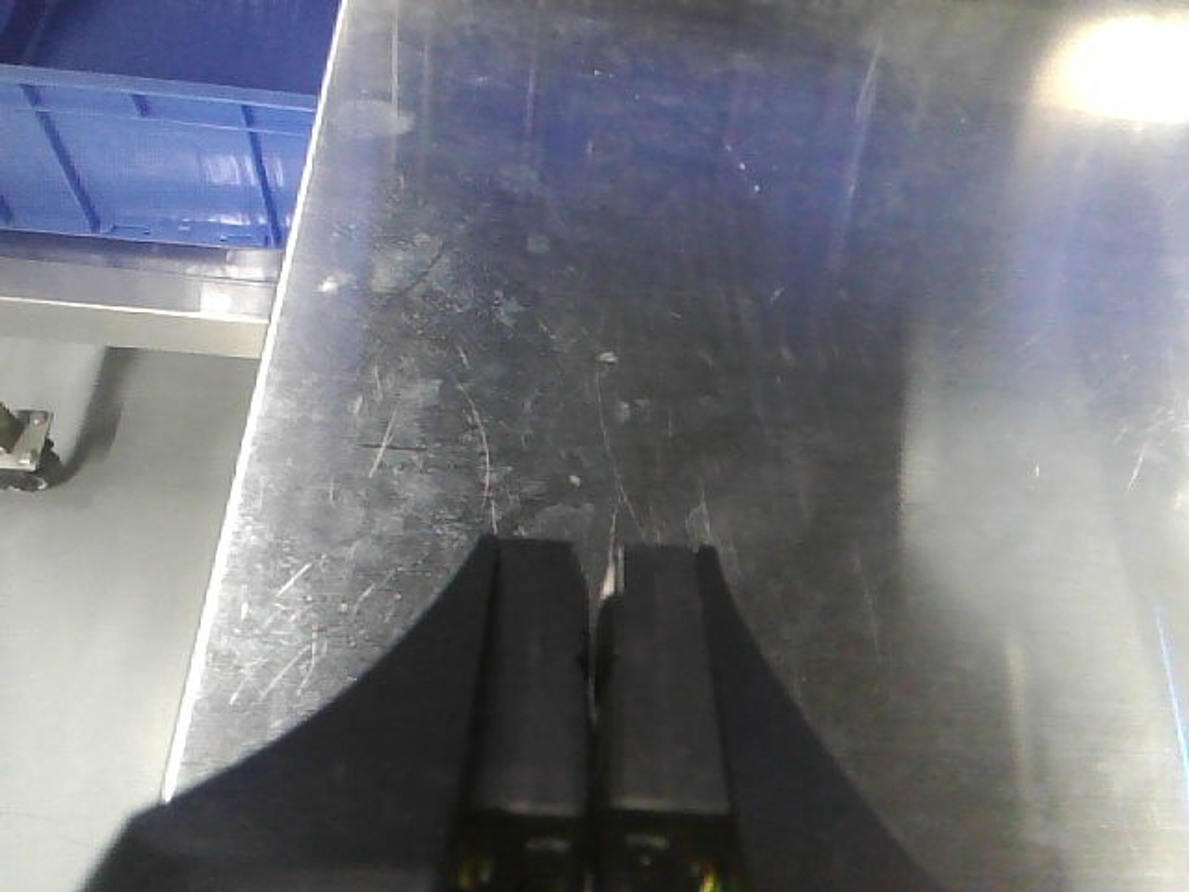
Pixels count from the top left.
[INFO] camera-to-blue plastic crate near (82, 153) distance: 636 mm
